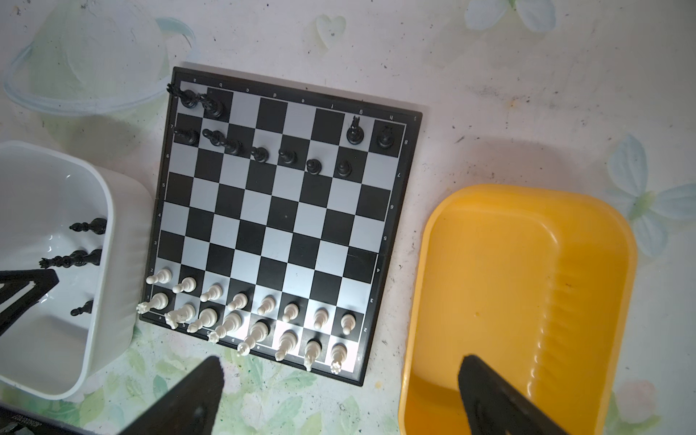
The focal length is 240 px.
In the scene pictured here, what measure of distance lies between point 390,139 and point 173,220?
0.259 meters

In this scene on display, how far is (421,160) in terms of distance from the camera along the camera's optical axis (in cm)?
26.7

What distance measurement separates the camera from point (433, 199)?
26.8cm

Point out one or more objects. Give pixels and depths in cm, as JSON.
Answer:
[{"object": "single yellow tray", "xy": [526, 263], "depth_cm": 25.7}]

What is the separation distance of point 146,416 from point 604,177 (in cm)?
37.9

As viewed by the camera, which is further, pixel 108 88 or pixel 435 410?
pixel 108 88

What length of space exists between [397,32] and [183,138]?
26.2 cm

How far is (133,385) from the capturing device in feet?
1.070

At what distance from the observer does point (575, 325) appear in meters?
0.228

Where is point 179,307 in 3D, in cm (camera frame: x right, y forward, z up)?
(-19.3, 29.2, -8.7)

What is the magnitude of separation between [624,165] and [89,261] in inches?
23.85

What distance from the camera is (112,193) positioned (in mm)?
243

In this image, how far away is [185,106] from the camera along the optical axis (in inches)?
10.91

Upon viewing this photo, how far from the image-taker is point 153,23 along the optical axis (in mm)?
293

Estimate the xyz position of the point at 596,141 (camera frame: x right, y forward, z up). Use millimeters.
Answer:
(258, 247, 84)

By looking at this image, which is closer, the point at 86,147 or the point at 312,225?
the point at 312,225

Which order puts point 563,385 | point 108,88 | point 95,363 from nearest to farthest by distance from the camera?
point 563,385 < point 95,363 < point 108,88

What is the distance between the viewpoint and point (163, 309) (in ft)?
0.969
